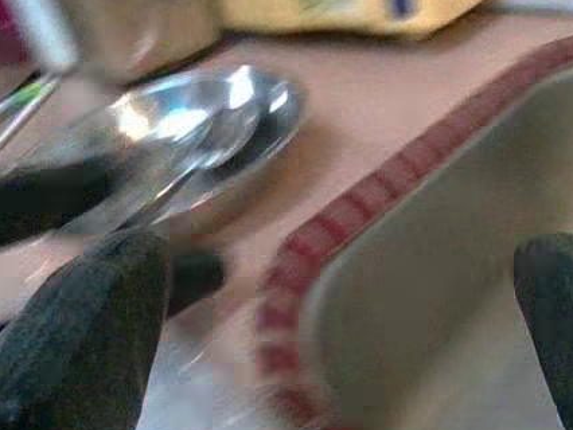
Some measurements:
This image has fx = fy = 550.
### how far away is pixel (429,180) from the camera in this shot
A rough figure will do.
It's about 27 cm away.

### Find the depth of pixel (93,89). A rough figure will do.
Maybe 49 cm.

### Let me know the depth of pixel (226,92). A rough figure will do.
Approximately 32 cm.

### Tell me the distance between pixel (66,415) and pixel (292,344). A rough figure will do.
They're about 14 cm apart.

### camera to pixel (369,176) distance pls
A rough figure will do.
The camera is 26 cm from pixel (369,176).

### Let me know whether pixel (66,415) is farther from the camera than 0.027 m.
yes

